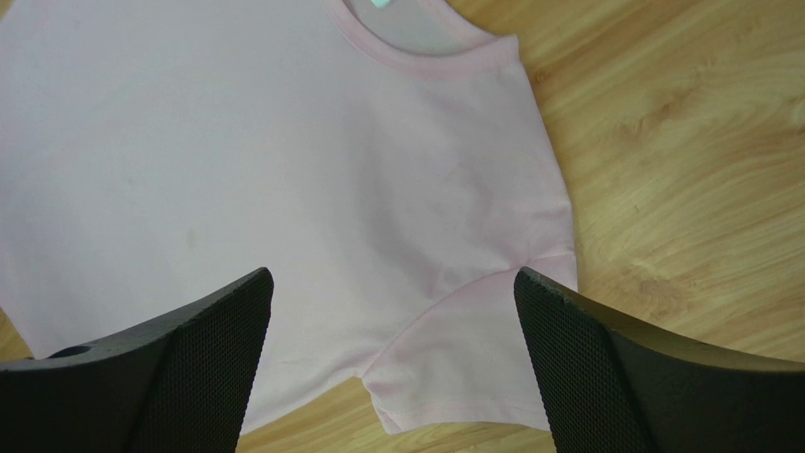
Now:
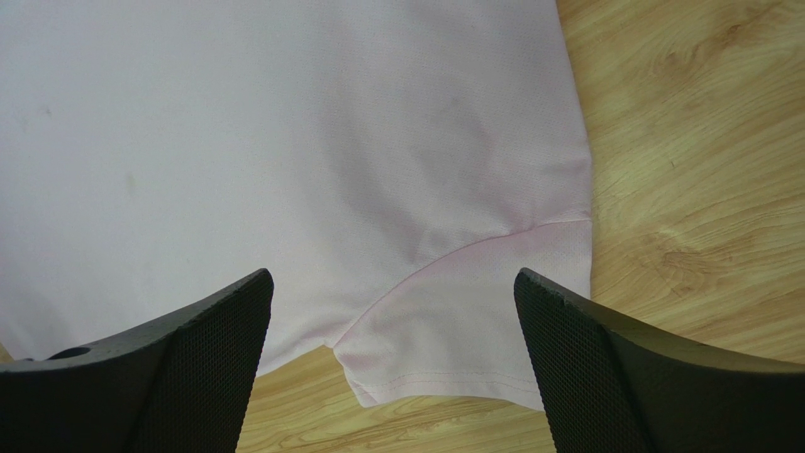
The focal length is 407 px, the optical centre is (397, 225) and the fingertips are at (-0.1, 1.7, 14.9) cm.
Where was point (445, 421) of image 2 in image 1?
[464, 449]
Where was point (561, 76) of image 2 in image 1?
[542, 143]
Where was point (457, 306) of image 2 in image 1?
[470, 335]
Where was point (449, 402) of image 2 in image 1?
[466, 430]
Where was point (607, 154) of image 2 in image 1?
[583, 202]
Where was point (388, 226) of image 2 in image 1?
[409, 266]
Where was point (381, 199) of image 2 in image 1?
[403, 244]
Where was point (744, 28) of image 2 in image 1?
[674, 106]
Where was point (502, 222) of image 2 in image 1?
[503, 259]
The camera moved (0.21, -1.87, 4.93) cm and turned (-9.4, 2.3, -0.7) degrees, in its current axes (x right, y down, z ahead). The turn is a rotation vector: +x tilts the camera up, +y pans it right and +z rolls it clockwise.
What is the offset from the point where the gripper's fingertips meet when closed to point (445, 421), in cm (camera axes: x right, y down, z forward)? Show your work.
In image 1: (464, 449)
Lens distortion: small
Corrected for the turn = (464, 449) rotated by (9.4, -2.3, 0.7) degrees = (441, 368)
Parallax in y = 368 - 421 = -53 px
Pixels from centre = 368 - 225 = 143 px
Depth = (focal length * move down - pixels from centre * move ahead) / parallax = (407 * (-1.87) - 143 * 4.93) / (-53) = (-761.09 - 704.99) / (-53) = -1466.08 / (-53) = 27.7 cm
Right of the camera = (x - centre x) * depth / focal length = (445 - 397) * 27.7 / 407 = 3.3 cm
Down from the camera = (y - centre y) * depth / focal length = (421 - 225) * 27.7 / 407 = 13.3 cm
From the fingertips = (right, down, depth) - fingertips = (3.3, 13.3, 27.7) - (-0.1, 1.7, 14.9) = (3.4, 11.6, 12.8) cm
Between the fingers? no
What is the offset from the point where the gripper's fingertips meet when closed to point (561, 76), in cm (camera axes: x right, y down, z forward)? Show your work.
In image 1: (542, 143)
Lens distortion: small
Corrected for the turn = (542, 143) rotated by (9.4, -2.3, 0.7) degrees = (532, 74)
Parallax in x = 532 - 561 = -29 px
Pixels from centre = 532 - 397 = 135 px
Depth = (focal length * move right - pixels from centre * move ahead) / parallax = (407 * 0.21 - 135 * 4.93) / (-29) = (85.47 - 665.55) / (-29) = -580.08 / (-29) = 20.0 cm
Right of the camera: about 8.2 cm
Down from the camera: about -7.4 cm
From the fingertips = (right, down, depth) - fingertips = (8.2, -7.4, 20.0) - (-0.1, 1.7, 14.9) = (8.3, -9.1, 5.1) cm
Between the fingers? no
